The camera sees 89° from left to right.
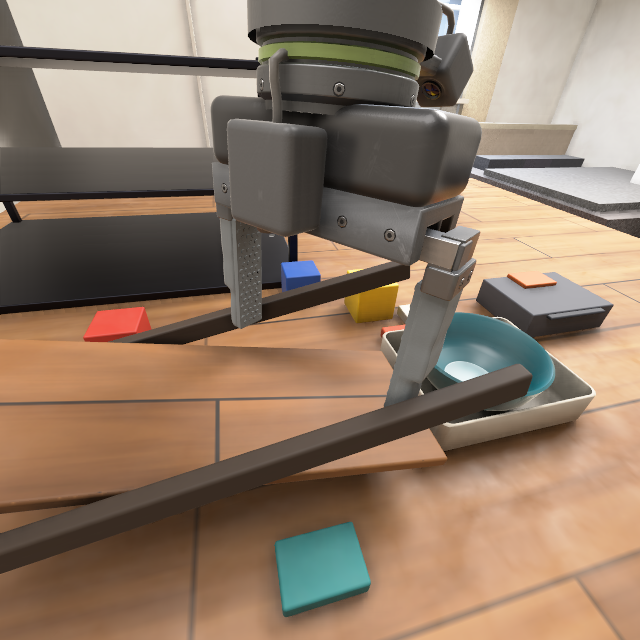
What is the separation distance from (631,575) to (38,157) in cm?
79.7

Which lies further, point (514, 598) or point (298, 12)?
point (514, 598)

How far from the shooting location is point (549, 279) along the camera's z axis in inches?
16.96

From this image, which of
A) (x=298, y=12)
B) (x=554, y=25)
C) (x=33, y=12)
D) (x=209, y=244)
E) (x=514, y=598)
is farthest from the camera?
(x=554, y=25)

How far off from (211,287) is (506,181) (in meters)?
3.13

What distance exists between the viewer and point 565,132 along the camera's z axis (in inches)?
144.67

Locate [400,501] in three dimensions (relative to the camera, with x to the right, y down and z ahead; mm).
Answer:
(57, 128, 230)

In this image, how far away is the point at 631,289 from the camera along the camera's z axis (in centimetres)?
50.3

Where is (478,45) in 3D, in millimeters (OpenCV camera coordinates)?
(1518, -2629, 3116)

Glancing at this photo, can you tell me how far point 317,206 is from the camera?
0.12 meters

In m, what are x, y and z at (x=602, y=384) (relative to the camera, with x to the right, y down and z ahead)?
(0.288, 0.066, 0.331)

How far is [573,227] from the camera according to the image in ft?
2.43

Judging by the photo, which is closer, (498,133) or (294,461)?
(294,461)

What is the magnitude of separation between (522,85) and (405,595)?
4935 millimetres

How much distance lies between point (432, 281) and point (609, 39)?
5096 mm

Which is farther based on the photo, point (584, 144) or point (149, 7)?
point (584, 144)

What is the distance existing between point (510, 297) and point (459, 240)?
0.34m

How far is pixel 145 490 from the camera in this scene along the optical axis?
0.14 metres

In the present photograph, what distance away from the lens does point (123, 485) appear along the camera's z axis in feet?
0.49

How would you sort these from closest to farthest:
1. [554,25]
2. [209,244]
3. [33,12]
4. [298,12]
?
1. [298,12]
2. [209,244]
3. [33,12]
4. [554,25]

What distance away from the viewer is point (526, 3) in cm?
319.7

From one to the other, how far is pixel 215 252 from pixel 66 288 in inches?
8.12

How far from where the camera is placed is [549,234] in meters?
0.70
